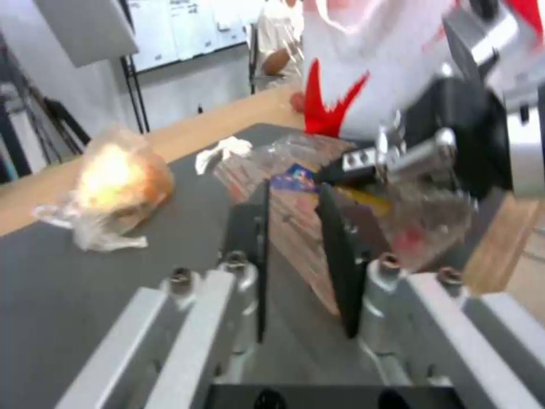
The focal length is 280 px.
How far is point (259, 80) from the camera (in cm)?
202.1
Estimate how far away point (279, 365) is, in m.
0.14
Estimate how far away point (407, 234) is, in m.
0.18
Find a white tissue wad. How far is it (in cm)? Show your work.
Location: (223, 150)
Endpoints: (195, 164), (249, 141)
Size in pixels = √((249 - 195)² + (164 - 141)²) = 59 px
Actual size ≈ 7.9 cm
Depth = focal length · actual size / size in pixels = 280 · 7.9 / 59 = 37.5 cm
